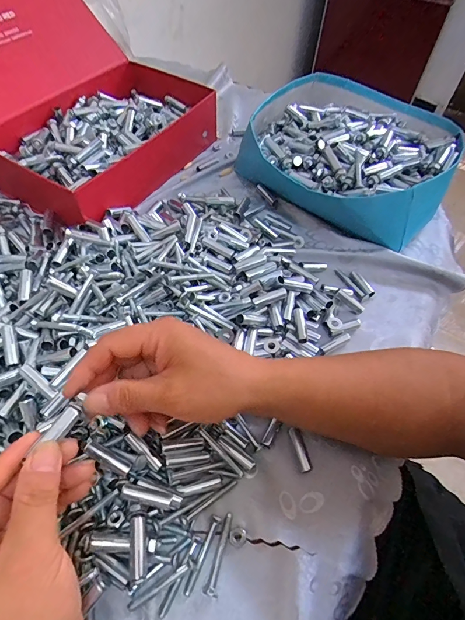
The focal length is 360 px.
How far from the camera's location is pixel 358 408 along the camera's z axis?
284 millimetres

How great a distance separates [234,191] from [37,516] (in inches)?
18.16

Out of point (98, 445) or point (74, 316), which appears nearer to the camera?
point (98, 445)

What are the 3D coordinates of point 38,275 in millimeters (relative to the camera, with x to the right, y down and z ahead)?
(-206, -36, 381)

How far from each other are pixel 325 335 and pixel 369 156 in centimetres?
25.1

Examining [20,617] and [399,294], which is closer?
[20,617]

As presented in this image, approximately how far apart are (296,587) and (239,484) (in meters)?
0.084

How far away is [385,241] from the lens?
46.3cm

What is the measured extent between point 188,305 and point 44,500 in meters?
0.216

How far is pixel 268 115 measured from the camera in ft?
1.803

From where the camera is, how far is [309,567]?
0.276 metres

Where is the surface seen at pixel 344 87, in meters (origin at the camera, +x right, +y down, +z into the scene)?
(0.182, -0.360, 0.583)

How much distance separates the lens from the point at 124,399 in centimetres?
24.4

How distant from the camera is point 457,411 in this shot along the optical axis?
296mm

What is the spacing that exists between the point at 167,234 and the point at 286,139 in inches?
9.14

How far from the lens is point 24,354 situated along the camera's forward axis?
0.345 metres

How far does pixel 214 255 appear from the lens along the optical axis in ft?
1.368

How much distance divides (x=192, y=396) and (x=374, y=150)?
16.18 inches

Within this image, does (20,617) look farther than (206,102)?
No

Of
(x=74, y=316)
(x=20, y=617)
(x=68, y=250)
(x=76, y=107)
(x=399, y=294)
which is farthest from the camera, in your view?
(x=76, y=107)

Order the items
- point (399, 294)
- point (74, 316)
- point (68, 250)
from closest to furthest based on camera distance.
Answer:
1. point (74, 316)
2. point (68, 250)
3. point (399, 294)

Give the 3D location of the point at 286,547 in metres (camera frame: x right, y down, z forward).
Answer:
(0.044, 0.191, 0.283)

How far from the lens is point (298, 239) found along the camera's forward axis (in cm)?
48.3
